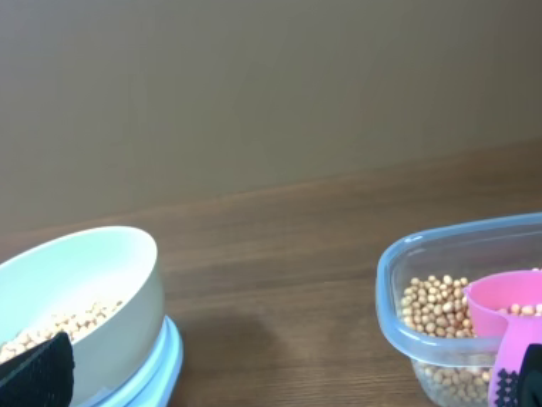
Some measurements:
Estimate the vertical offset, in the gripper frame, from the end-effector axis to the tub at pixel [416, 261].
You'd move 0.107 m down.

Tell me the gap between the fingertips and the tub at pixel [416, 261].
About 0.247 m straight-line.

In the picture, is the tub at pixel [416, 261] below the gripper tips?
No.

